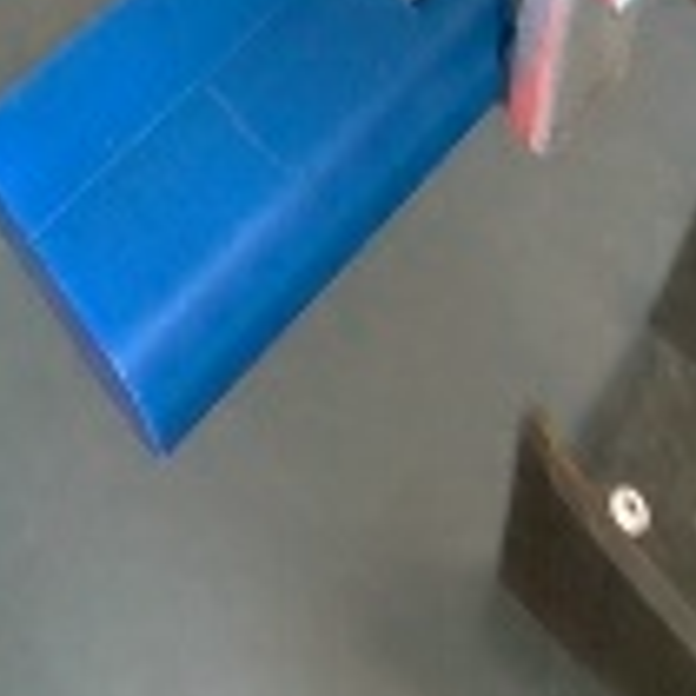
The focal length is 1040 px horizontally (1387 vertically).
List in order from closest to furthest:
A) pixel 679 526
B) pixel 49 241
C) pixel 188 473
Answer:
pixel 49 241
pixel 679 526
pixel 188 473

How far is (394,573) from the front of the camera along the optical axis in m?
0.308

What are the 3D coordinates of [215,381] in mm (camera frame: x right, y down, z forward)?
(-15, 3, 123)

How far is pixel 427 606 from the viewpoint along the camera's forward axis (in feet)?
0.998

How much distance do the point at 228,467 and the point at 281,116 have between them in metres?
0.204

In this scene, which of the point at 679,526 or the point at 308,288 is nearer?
the point at 308,288

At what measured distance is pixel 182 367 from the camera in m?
0.119

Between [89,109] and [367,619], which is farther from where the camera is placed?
[367,619]

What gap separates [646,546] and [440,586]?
0.193 ft

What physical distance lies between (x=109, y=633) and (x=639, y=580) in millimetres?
150

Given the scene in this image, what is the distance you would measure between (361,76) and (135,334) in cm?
3.7

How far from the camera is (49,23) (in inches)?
14.58

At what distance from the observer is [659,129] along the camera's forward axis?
36.0 centimetres

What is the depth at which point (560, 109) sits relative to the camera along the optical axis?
0.130 m

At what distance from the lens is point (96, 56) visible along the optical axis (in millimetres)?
129

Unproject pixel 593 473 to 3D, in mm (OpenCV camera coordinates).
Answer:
(72, 27, 308)

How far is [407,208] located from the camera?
353 millimetres

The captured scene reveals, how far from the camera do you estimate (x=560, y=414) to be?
323mm

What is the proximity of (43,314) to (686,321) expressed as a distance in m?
0.205

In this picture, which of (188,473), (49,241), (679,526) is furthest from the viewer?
(188,473)

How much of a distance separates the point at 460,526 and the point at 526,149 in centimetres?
10.7

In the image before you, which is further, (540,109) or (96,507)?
(96,507)

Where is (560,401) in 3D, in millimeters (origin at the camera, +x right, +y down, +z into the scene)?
(66, 12, 325)
